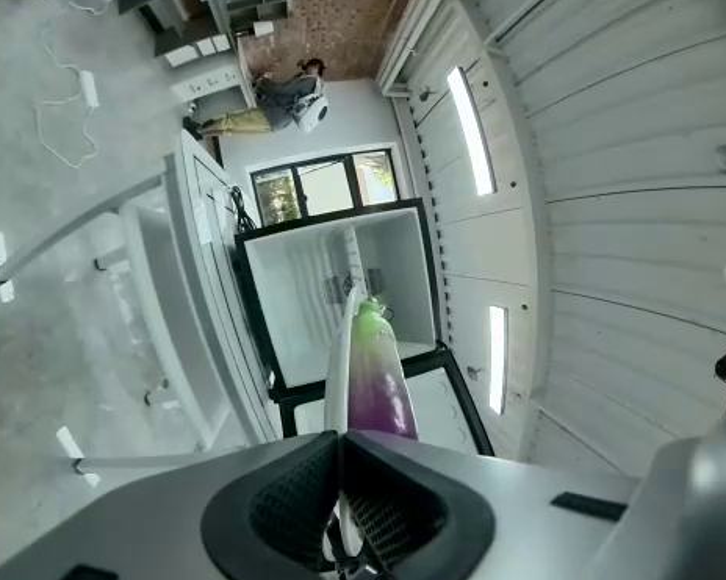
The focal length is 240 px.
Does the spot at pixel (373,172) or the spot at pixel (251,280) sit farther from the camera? The spot at pixel (373,172).
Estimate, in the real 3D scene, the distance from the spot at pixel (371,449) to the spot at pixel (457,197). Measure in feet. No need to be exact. 11 feet.
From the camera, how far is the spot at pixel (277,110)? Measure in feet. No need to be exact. 7 feet.
